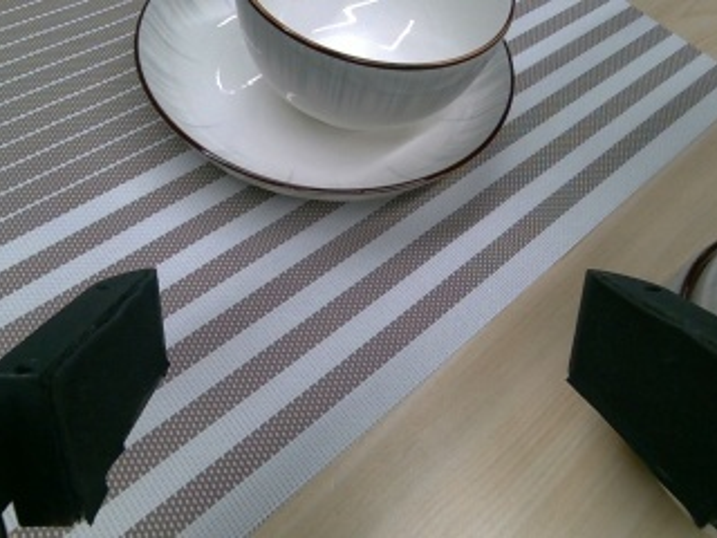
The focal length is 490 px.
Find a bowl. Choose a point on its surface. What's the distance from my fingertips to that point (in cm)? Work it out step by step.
Where the fingertips would meet: at (366, 301), depth ≈ 11.4 cm
Bowl: at (368, 61), depth ≈ 16.7 cm
Ahead = object depth - fingertip depth = 16.7 - 11.4 = 5.3 cm
Right of the fingertips ≈ 0.5 cm
Down from the fingertips ≈ -7.9 cm
Distance = √(ahead² + right² + down²) = √(5.3² + 0.5² + (-7.9)²) = 9.5 cm
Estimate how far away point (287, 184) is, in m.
0.191
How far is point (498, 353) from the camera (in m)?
0.203
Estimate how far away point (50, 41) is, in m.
0.259
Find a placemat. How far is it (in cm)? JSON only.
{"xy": [32, 189], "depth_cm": 21.6}
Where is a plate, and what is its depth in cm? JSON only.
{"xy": [305, 160], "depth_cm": 22.9}
